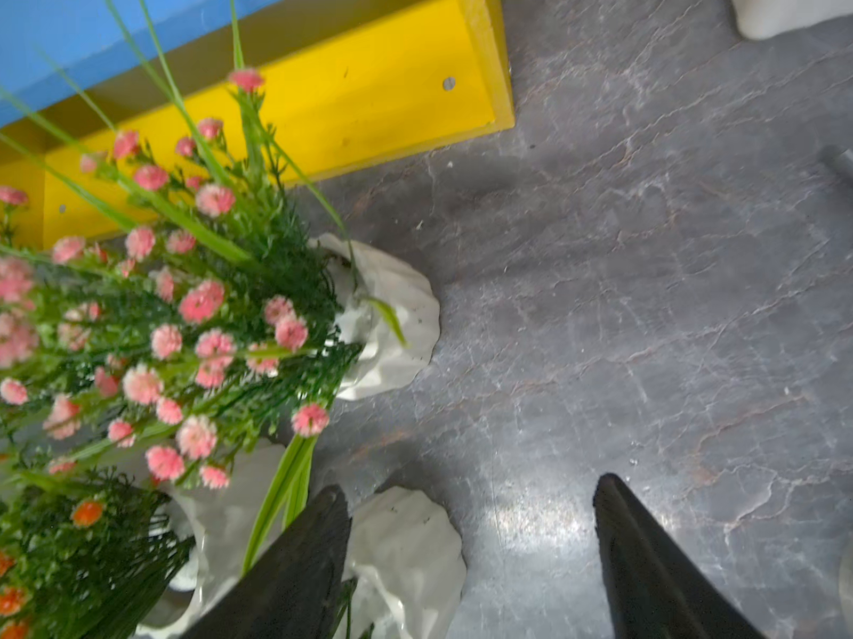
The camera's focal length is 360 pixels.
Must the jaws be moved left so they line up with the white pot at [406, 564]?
yes
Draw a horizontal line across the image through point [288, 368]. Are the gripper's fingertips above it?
no
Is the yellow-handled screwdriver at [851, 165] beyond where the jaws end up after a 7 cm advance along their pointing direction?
yes
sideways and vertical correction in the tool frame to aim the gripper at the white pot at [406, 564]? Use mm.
left 32 mm, down 115 mm
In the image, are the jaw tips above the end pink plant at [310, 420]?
no
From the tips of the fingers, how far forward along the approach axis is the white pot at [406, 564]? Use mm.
54 mm
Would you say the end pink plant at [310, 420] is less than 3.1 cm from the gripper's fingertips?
no
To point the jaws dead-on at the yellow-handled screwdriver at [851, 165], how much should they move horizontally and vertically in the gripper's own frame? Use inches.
right 8.0 in, up 2.6 in
